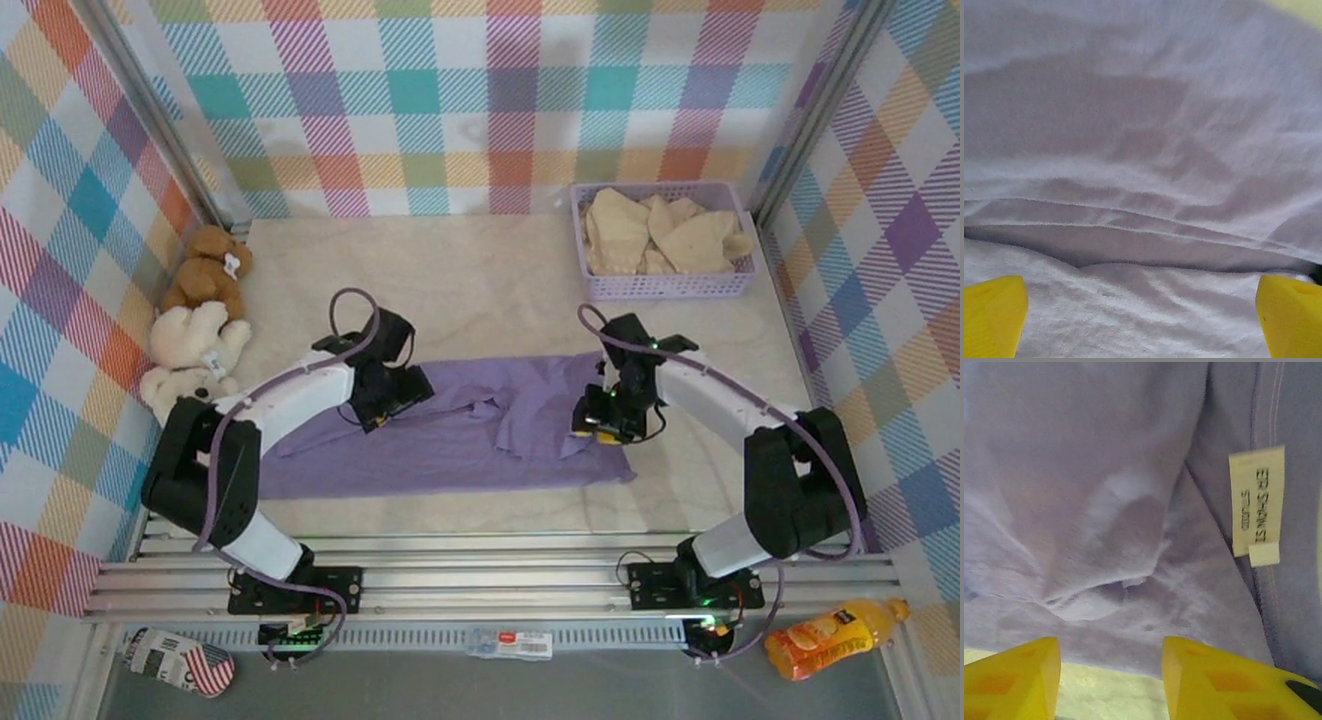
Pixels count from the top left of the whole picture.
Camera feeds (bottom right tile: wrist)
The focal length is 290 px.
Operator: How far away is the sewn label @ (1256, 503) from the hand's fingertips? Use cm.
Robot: 7.4
